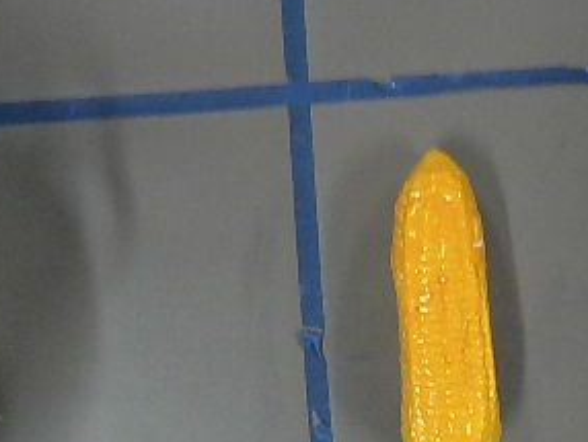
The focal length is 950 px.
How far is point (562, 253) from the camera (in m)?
0.431
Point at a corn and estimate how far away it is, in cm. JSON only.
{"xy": [438, 255], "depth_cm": 39.5}
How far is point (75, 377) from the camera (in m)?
0.425
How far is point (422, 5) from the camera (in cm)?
41.9
